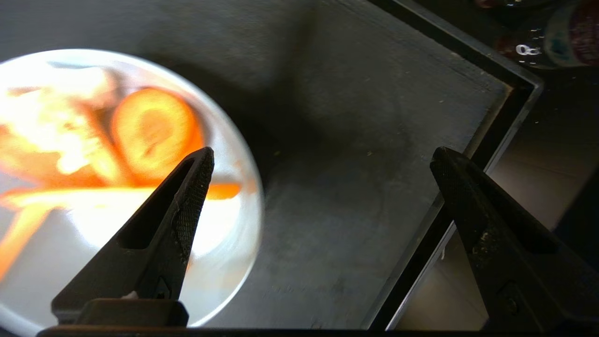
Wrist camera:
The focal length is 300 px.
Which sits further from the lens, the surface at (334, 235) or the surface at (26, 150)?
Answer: The surface at (334, 235).
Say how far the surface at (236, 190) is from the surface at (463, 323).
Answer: 0.173m.
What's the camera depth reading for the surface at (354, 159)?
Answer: 0.164m.
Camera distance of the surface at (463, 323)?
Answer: 0.199m.
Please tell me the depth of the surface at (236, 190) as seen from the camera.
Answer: 0.155m.
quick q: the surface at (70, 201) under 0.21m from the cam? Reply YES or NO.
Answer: YES.
